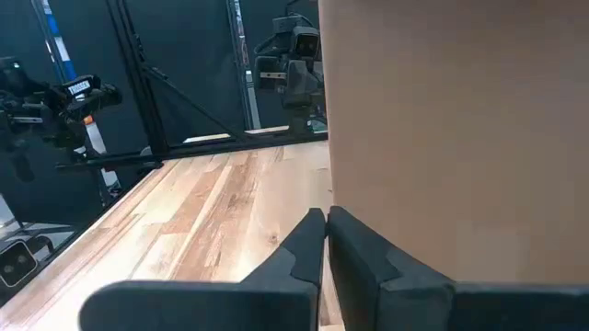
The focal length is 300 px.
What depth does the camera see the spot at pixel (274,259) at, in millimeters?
Estimated at 66 millimetres.
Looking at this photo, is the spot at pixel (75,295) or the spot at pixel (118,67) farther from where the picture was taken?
Farther: the spot at pixel (118,67)
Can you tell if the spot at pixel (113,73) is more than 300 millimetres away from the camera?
Yes.
